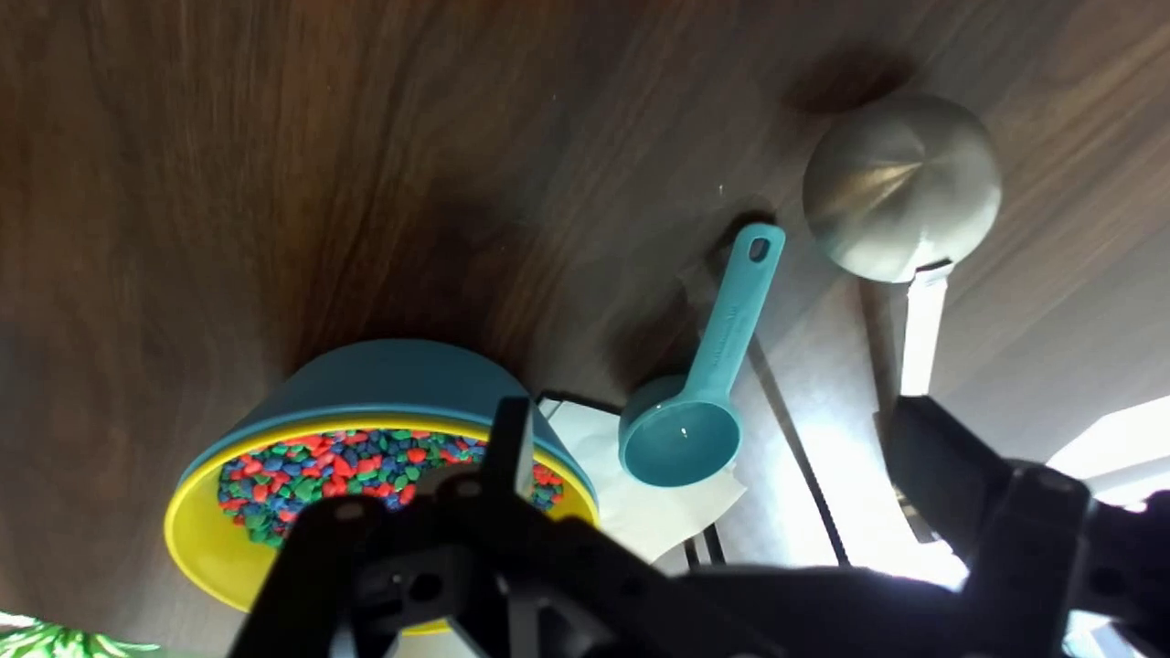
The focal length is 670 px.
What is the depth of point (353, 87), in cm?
22.1
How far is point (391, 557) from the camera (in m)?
0.108
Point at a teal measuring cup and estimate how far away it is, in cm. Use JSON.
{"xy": [680, 419], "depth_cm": 33.4}
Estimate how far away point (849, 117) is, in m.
0.240
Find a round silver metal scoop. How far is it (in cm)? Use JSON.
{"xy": [903, 181], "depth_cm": 21.9}
